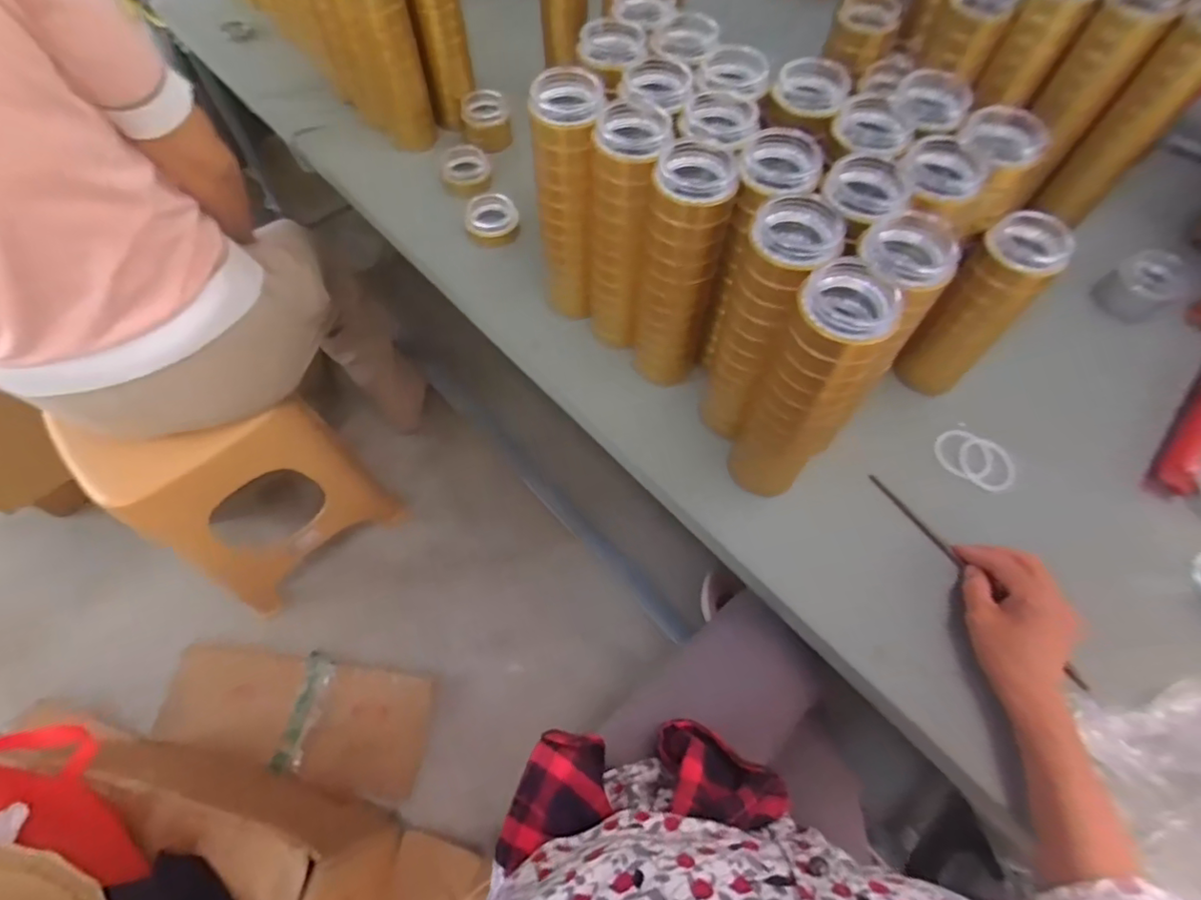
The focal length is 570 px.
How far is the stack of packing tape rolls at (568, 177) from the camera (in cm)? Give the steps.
Edge pixels: (566, 66), (566, 317)
Physical size ≈ 25.5 cm
Size in the image = 317 − 66 = 251 px
Distance = focal length × physical size / size in the image = 570 × 25.5 / 251 = 57.9 cm
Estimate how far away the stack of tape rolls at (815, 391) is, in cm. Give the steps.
Edge pixels: (868, 268), (763, 497)
Physical size ≈ 21.3 cm
Size in the image = √((868 − 763)² + (497 − 268)²) = 252 px
Distance = focal length × physical size / size in the image = 570 × 21.3 / 252 = 48.2 cm
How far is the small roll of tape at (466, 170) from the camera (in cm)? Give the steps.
Edge pixels: (466, 143), (466, 197)
Physical size ≈ 7.4 cm
Size in the image = 197 − 143 = 54 px
Distance = focal length × physical size / size in the image = 570 × 7.4 / 54 = 78.1 cm
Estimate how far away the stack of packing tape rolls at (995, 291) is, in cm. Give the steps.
Edge pixels: (1056, 218), (902, 383)
Physical size ≈ 23.4 cm
Size in the image = √((1056 − 902)² + (383 − 218)²) = 226 px
Distance = focal length × physical size / size in the image = 570 × 23.4 / 226 = 59.0 cm
